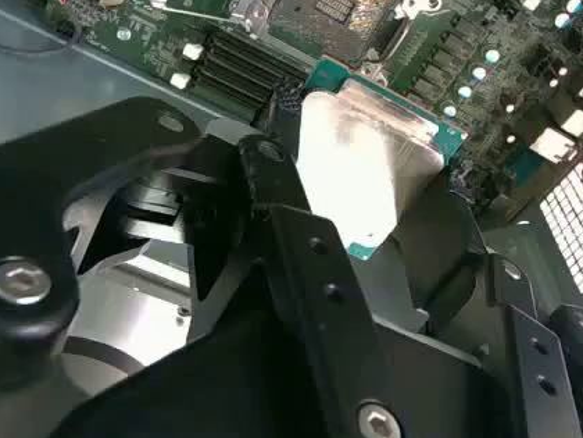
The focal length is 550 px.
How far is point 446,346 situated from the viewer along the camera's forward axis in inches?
3.55

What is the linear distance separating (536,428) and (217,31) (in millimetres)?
285

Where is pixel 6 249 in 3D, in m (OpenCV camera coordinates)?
(-0.033, 0.003, 0.066)

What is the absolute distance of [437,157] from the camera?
0.481 ft

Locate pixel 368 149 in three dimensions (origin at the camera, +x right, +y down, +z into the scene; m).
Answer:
(0.020, -0.018, 0.142)

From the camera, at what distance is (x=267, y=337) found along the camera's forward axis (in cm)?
7.7

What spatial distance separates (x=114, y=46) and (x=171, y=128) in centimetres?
25.2

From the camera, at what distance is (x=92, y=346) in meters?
0.38

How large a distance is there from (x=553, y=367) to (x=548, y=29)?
0.875 feet

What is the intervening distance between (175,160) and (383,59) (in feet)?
0.78

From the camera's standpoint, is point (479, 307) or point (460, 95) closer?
point (479, 307)

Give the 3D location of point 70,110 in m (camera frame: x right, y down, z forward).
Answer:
(-0.111, -0.055, 0.281)

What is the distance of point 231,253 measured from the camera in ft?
0.33

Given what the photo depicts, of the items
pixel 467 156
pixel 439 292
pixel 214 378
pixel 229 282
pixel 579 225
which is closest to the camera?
pixel 214 378

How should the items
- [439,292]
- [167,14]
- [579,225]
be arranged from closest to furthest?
[439,292]
[579,225]
[167,14]

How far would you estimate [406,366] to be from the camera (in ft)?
0.27

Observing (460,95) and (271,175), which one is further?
(460,95)

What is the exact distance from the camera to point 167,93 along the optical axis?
0.33 meters

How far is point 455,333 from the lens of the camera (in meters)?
0.10

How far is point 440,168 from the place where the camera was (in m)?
0.15

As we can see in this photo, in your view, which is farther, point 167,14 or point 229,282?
point 167,14

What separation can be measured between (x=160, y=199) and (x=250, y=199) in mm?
21
